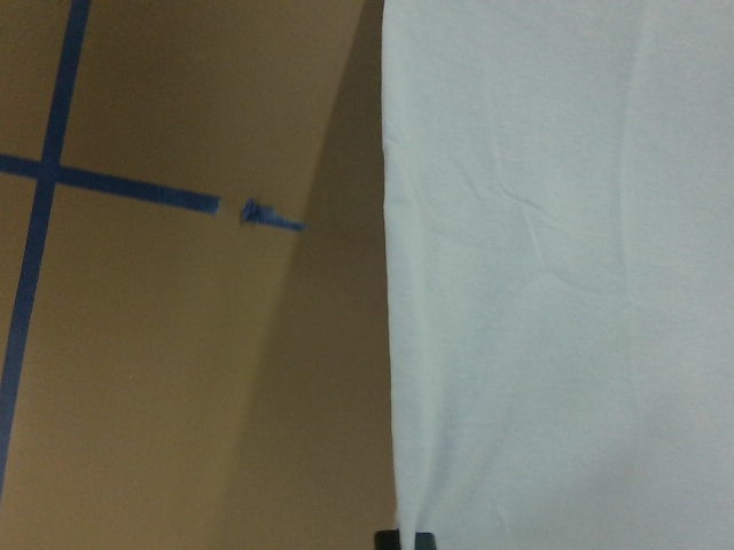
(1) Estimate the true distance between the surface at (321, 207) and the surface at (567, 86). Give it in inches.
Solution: Close to 5.7 in.
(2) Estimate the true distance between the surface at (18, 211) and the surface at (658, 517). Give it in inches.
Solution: Close to 15.2 in.
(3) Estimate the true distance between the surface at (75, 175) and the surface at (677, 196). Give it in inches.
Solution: Close to 12.6 in.
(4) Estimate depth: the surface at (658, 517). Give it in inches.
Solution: The surface at (658, 517) sits about 11.6 in away.
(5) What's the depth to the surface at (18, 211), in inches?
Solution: I'd estimate 11.2 in.
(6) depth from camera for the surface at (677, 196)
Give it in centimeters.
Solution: 28.3 cm, roughly.
